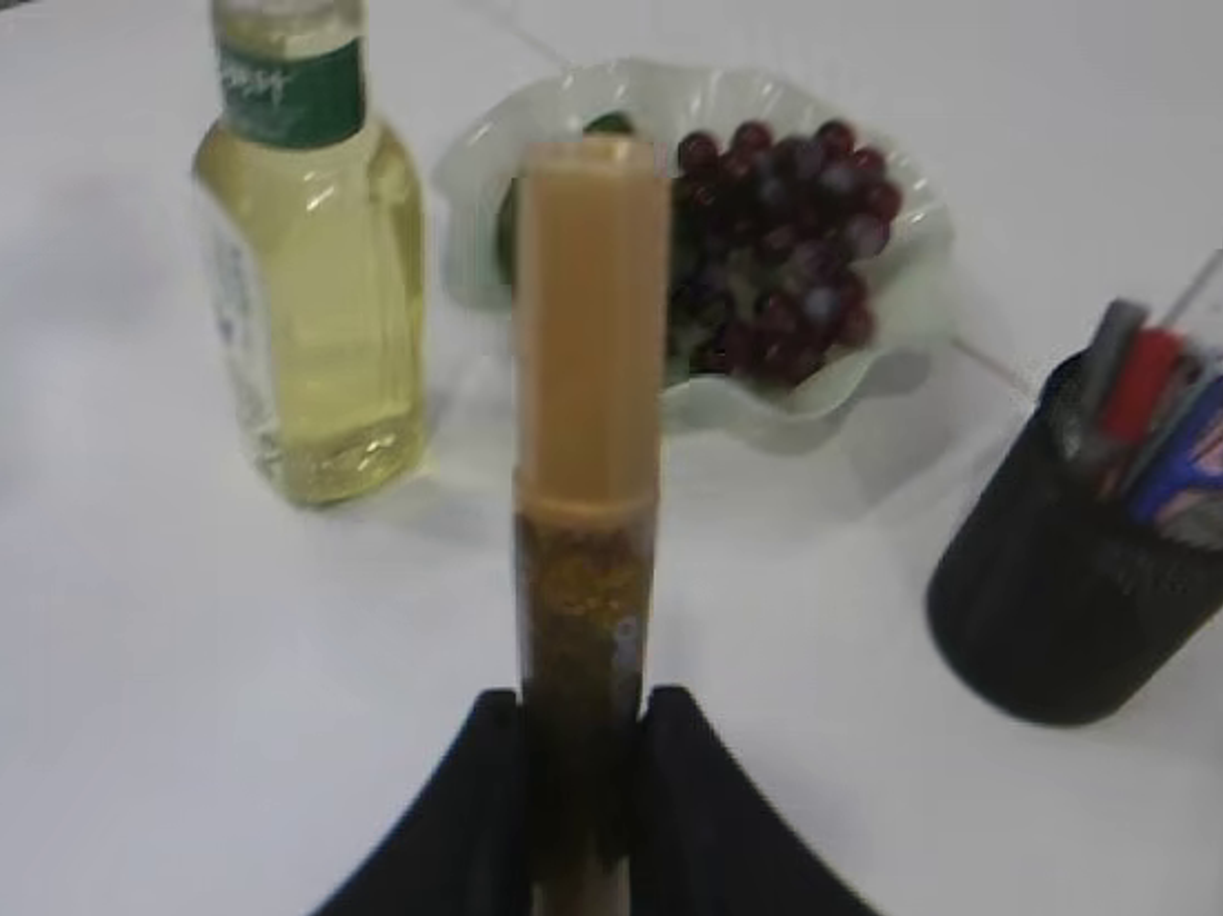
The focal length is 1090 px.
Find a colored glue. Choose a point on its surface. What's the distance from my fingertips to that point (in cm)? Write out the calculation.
Where the fingertips would meet: pixel (577, 721), depth ≈ 12.1 cm
Colored glue: pixel (588, 559), depth ≈ 10.4 cm
Ahead = object depth - fingertip depth = 10.4 - 12.1 = -1.7 cm
Right of the fingertips ≈ 0.1 cm
Down from the fingertips ≈ -1.9 cm
Distance = sqrt(ahead^2 + right^2 + down^2) = sqrt((-1.7)^2 + 0.1^2 + (-1.9)^2) = 2.6 cm
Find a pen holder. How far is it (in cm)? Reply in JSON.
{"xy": [1084, 603], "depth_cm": 33.5}
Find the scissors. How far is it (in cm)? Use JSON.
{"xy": [1217, 445], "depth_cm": 33.6}
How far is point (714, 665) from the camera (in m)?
0.38
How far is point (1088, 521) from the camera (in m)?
0.32
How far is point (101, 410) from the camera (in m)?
0.43
